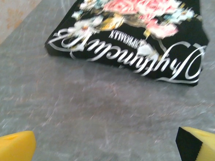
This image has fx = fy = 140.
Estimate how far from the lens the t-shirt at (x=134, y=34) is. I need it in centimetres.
About 20.4 centimetres from the camera.
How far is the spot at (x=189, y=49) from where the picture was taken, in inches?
It's 7.8 inches away.
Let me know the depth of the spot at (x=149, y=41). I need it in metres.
Estimated at 0.203 metres.
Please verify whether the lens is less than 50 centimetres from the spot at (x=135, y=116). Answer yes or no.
yes
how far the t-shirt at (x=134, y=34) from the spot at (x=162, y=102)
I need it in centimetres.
I'd say 10.4 centimetres.
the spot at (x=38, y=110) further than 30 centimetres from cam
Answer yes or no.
no
